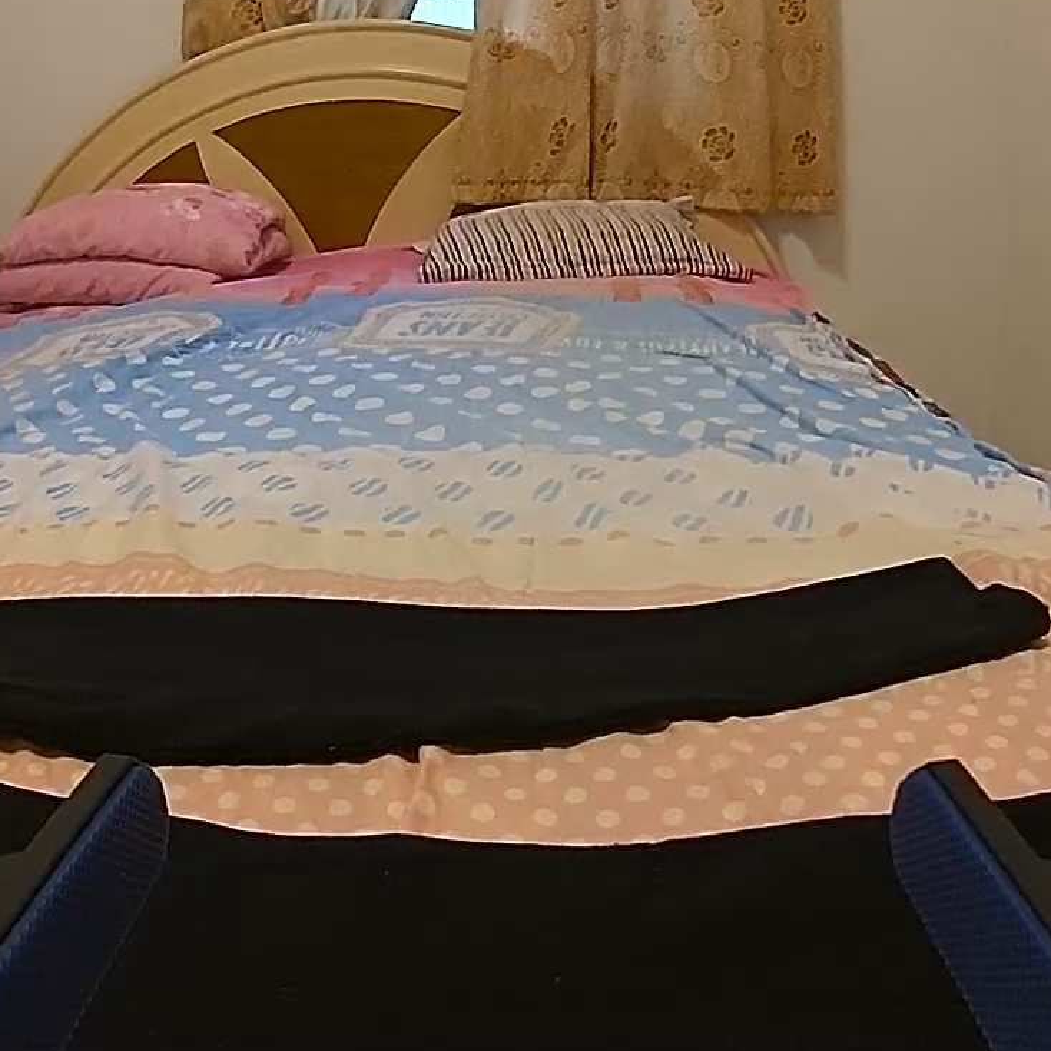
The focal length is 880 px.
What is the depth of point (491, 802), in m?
0.337
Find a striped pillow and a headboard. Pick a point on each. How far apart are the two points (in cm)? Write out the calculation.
Striped pillow: at (527, 236), depth ≈ 163.1 cm
Headboard: at (337, 120), depth ≈ 181.6 cm
Offset across the image ≈ 55.5 cm
Depth offset = 181.6 - 163.1 = 18.5 cm
Straight-line distance = √(offset across the image² + depth offset²) = √(55.5² + 18.5²) = 58.5 cm
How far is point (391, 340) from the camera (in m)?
1.146
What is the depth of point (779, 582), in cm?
52.0
